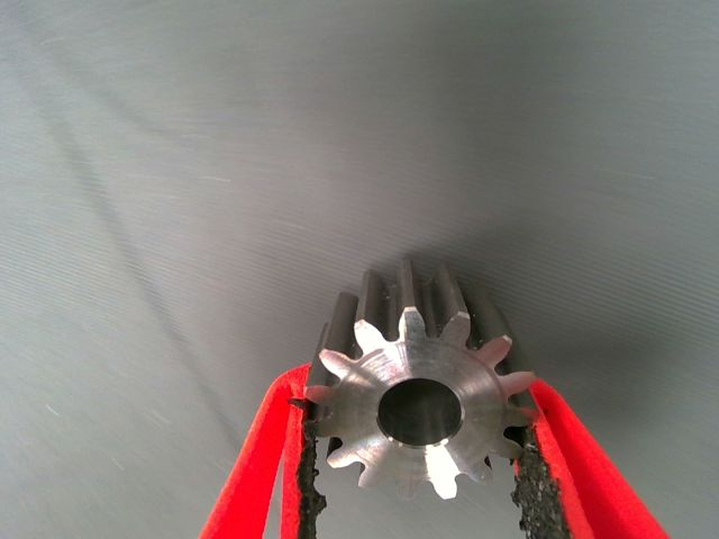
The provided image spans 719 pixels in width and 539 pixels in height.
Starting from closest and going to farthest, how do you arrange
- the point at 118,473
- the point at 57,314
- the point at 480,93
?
the point at 480,93 → the point at 57,314 → the point at 118,473

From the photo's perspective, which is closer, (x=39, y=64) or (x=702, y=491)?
(x=39, y=64)

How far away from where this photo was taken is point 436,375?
0.075 m

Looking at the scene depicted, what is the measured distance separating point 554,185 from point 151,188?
0.091 meters

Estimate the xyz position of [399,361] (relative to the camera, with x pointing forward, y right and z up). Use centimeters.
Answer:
(7.4, 0.5, -1.4)

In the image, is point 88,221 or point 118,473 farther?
point 118,473

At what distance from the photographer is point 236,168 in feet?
0.322

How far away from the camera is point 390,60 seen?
0.286 feet

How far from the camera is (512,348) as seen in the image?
82mm

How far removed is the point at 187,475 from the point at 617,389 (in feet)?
0.438

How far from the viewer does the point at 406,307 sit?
75mm

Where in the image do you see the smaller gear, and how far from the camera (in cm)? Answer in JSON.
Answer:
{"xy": [416, 394], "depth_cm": 8.0}

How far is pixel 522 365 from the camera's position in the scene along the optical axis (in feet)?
0.251

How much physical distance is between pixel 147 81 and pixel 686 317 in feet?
0.442

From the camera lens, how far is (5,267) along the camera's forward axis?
0.374 feet

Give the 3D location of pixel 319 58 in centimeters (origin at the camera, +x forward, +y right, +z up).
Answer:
(8.8, -1.0, 4.4)

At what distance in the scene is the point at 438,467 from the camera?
8.0 cm

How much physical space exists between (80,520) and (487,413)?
163 millimetres
